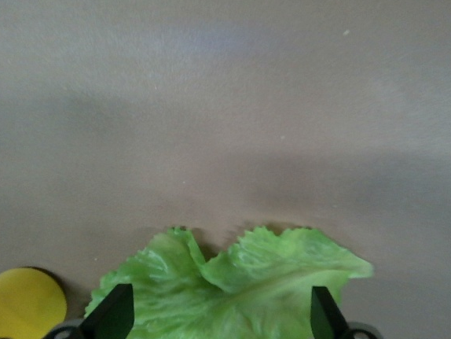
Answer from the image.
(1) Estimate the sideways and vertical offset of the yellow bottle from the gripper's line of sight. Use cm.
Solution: Left 10.5 cm; down 0.4 cm
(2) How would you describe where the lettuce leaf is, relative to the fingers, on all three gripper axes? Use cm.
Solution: Left 0.5 cm; down 1.4 cm; forward 0.3 cm
